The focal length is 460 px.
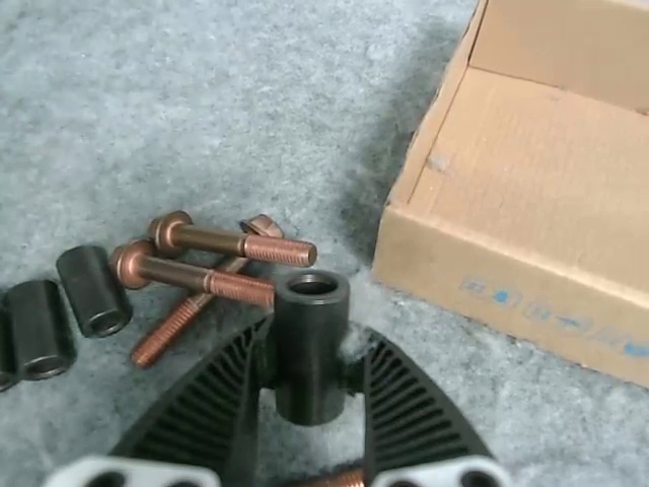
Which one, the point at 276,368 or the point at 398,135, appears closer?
the point at 276,368

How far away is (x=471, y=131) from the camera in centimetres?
23.1

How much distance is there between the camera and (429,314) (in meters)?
0.18

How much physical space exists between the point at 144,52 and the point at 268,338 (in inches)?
8.67

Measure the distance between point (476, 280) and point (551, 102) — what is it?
5.48 inches

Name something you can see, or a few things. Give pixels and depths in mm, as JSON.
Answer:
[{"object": "sleeve", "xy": [309, 329], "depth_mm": 112}]

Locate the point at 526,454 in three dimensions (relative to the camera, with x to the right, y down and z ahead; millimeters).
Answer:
(65, 71, 156)

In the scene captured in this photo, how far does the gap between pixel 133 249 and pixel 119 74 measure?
0.415 ft

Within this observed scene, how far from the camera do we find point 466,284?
158 mm

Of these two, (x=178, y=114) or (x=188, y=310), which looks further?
(x=178, y=114)

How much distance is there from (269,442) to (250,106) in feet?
0.55

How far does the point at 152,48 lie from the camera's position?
26.6 centimetres

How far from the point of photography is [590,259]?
7.61 inches

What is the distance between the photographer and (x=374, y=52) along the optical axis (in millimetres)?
266

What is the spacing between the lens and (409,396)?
0.10 meters

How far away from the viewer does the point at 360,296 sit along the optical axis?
18.4cm

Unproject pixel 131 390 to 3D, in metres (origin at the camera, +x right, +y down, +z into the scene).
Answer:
(-0.075, 0.053, 0.168)

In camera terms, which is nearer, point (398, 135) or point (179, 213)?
point (179, 213)
